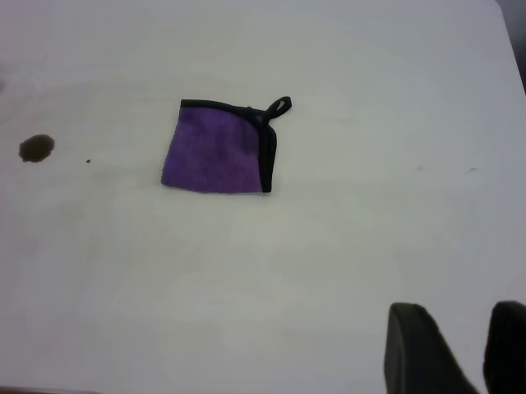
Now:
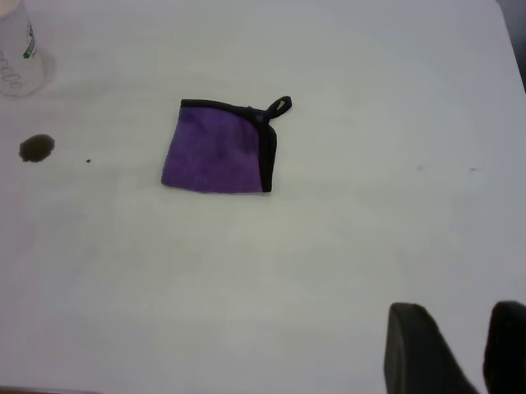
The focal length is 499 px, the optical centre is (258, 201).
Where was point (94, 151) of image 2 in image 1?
[93, 151]
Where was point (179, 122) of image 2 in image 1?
[179, 122]
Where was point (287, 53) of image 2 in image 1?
[286, 54]
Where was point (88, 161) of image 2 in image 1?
[88, 161]
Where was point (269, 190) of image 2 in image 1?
[269, 190]
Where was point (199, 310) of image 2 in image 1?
[199, 310]
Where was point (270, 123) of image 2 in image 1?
[270, 123]
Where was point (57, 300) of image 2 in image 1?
[57, 301]
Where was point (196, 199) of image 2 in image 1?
[195, 200]
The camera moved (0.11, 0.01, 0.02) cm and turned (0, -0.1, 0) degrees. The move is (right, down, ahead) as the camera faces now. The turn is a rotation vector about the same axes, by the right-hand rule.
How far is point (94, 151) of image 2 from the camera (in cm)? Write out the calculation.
In image 1: (93, 151)
Lens distortion: small
Corrected for the turn = (93, 151) rotated by (0, 0.1, 0) degrees = (94, 151)
Shift in x = 94 - 94 = 0 px, too small to triangulate
Estimated depth: about 56.7 cm
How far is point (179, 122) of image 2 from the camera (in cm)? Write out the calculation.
In image 1: (179, 122)
Lens distortion: small
Corrected for the turn = (179, 122) rotated by (0, 0.1, 0) degrees = (180, 122)
Shift in x = 180 - 179 = 1 px, too small to triangulate
Estimated depth: about 57.4 cm
